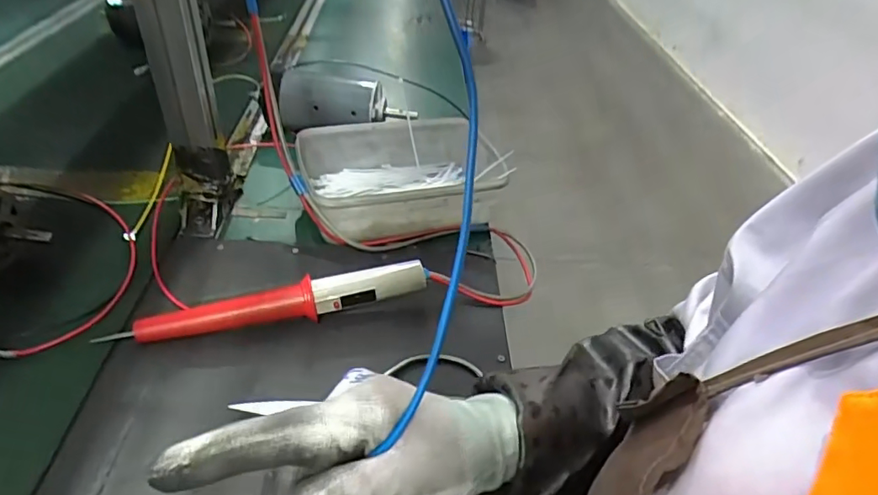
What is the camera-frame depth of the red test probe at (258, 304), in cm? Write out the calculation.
Opposite edges: (100, 337), (425, 287)
Real size across the line of sight ~ 29.2 cm
Apparent size = sqrt((425 - 100)**2 + (337 - 287)**2) = 329 px
Focal length ~ 530 px
Depth = focal length * real size / apparent size = 530 * 29.2 / 329 = 47.0 cm
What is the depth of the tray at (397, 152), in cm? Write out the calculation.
Opposite edges: (308, 187), (506, 166)
Real size across the line of sight ~ 23.4 cm
Apparent size = sqrt((506 - 308)**2 + (187 - 166)**2) = 199 px
Depth = focal length * real size / apparent size = 530 * 23.4 / 199 = 62.3 cm
